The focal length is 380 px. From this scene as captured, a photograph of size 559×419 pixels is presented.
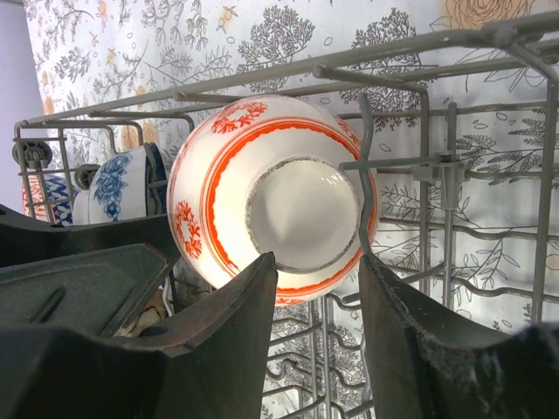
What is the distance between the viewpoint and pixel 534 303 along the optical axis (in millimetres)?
170

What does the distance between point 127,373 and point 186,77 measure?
32.1 cm

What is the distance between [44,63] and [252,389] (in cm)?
59.3

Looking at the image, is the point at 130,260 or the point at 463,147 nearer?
the point at 130,260

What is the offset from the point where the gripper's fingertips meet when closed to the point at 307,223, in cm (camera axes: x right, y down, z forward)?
(-0.2, -1.4, 1.7)

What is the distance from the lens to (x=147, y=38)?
361 mm

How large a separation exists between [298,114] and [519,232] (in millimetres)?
121

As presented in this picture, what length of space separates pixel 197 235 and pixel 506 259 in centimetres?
15.2

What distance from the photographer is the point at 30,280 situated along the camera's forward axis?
14.4 centimetres

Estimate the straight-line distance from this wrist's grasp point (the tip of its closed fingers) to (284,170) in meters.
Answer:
0.042

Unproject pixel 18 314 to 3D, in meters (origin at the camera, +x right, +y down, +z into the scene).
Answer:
(-0.093, 0.038, 0.144)

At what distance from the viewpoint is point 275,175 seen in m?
0.164

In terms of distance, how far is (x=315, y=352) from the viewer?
0.281m

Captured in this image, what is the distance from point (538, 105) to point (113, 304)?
0.198 metres

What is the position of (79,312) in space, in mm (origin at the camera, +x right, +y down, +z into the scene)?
(-74, 38, 147)

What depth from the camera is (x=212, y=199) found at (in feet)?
0.565

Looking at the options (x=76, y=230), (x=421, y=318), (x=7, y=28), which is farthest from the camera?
(x=7, y=28)

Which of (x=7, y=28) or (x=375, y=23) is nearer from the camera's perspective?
(x=375, y=23)

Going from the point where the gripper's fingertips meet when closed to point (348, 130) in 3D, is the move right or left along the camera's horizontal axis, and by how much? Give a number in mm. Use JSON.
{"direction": "right", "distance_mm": 20}

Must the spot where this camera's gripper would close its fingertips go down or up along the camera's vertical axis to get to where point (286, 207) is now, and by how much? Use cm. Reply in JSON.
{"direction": "up", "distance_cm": 2.1}

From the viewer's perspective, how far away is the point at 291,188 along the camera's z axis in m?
0.164

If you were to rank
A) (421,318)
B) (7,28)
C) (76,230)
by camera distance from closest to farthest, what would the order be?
(421,318) < (76,230) < (7,28)

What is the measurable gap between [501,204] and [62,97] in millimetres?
541

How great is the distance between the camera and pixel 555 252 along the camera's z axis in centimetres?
16.3

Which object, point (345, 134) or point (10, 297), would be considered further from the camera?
point (345, 134)

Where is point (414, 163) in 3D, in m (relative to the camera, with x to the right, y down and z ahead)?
(0.067, -0.023, 0.181)

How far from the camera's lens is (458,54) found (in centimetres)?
17.8
